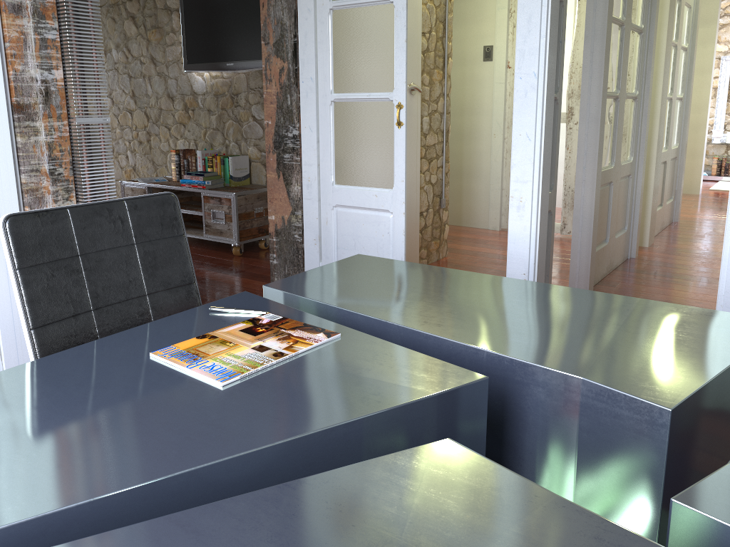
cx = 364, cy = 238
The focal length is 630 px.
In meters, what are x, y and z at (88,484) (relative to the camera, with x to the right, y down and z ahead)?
(-0.35, 0.31, 0.80)

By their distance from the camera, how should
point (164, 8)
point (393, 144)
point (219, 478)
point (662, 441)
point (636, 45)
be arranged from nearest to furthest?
1. point (219, 478)
2. point (662, 441)
3. point (393, 144)
4. point (636, 45)
5. point (164, 8)

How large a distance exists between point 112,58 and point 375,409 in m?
5.97

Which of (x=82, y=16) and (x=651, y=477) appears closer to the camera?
(x=651, y=477)

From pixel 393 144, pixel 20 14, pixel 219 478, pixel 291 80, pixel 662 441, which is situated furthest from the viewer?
pixel 291 80

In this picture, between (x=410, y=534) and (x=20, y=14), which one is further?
(x=20, y=14)

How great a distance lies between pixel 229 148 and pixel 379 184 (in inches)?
104

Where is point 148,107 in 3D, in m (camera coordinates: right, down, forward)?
(-2.01, -1.21, 5.87)

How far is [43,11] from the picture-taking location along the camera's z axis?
180cm

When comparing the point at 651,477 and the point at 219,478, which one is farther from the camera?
the point at 651,477

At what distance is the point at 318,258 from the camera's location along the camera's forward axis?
332cm

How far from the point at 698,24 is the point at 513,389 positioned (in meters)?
5.81

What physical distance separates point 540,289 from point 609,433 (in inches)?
23.1

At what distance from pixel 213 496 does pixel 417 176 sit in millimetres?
3507

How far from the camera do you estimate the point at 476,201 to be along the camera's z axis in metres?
5.85

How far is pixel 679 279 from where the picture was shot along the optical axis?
4121 millimetres

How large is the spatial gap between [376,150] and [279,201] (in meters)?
0.71

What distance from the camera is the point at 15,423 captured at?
952mm

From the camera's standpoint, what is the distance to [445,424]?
1063 mm

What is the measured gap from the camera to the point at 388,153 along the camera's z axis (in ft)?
9.80

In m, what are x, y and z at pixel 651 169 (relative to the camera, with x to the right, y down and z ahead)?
(2.25, -0.54, 4.94)

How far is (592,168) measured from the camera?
360 centimetres

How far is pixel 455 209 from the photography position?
5995mm
